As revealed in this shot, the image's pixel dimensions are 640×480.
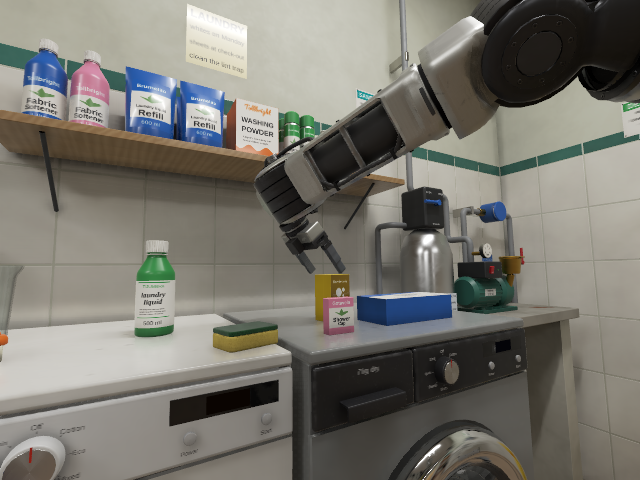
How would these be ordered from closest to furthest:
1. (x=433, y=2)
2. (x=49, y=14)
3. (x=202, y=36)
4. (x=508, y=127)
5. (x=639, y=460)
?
1. (x=49, y=14)
2. (x=202, y=36)
3. (x=639, y=460)
4. (x=433, y=2)
5. (x=508, y=127)

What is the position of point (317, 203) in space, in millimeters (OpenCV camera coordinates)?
(-3, -49, 427)

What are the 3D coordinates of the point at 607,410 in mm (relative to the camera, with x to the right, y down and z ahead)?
(1262, 748, 1410)

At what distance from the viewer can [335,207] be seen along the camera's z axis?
49.99 inches

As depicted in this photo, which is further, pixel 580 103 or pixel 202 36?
pixel 580 103

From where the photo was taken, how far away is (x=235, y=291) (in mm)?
1045

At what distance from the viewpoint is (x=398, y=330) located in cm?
66.1

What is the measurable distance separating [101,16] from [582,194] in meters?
2.005

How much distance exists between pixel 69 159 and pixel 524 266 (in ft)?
6.580

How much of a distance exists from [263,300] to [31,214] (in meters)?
0.661

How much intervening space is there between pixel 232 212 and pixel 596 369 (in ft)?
5.646

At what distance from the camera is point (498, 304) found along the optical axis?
1318mm

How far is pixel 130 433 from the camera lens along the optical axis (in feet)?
1.272

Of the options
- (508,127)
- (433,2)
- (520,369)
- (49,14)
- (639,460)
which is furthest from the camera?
(508,127)

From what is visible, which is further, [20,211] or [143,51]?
[143,51]

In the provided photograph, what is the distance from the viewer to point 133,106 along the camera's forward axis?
0.795 meters

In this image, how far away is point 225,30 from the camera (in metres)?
1.107

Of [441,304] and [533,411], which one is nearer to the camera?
[441,304]

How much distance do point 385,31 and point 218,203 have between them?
1.159 metres

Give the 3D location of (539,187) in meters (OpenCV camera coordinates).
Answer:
(1.148, -0.274, 1.679)

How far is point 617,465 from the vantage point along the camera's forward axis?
1.375 m

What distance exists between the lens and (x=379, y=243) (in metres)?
1.318

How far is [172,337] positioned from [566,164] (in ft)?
6.101
